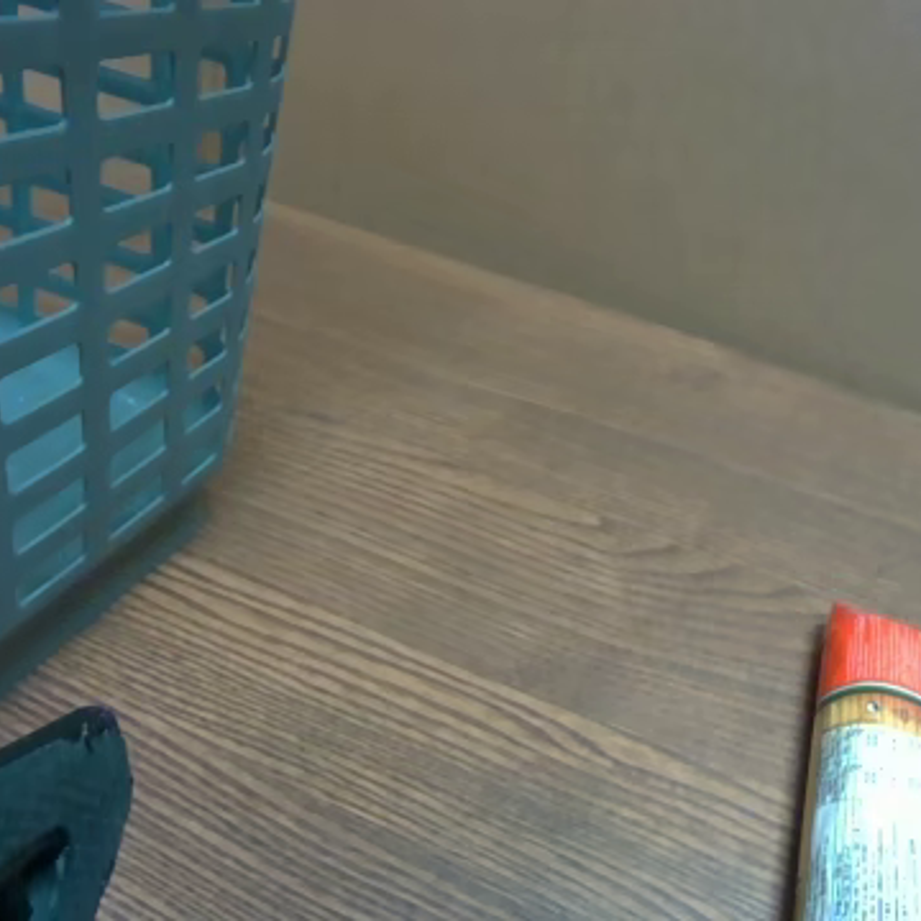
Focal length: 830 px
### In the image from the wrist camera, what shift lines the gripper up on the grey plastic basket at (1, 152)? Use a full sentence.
The lateral and vertical move bringing the gripper in line with the grey plastic basket at (1, 152) is 0.113 m to the left and 0.055 m up.

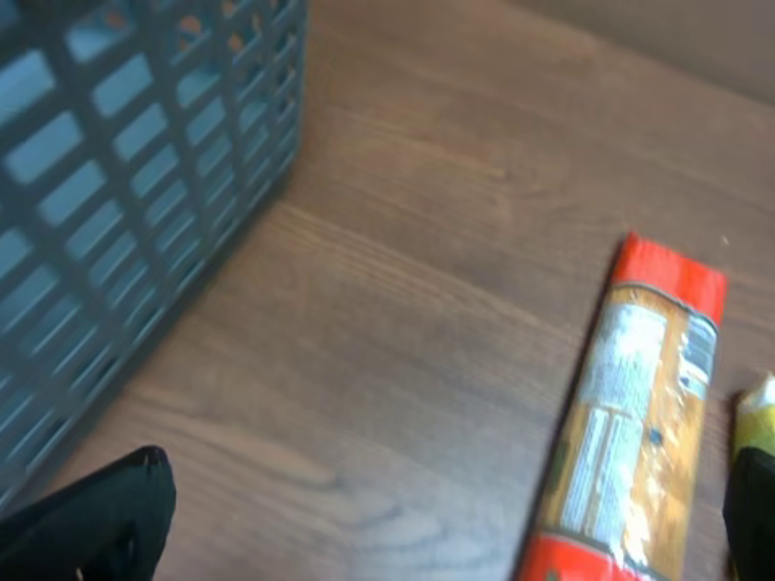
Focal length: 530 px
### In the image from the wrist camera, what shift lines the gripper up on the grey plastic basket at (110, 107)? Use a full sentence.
The lateral and vertical move bringing the gripper in line with the grey plastic basket at (110, 107) is 0.116 m to the left and 0.050 m up.

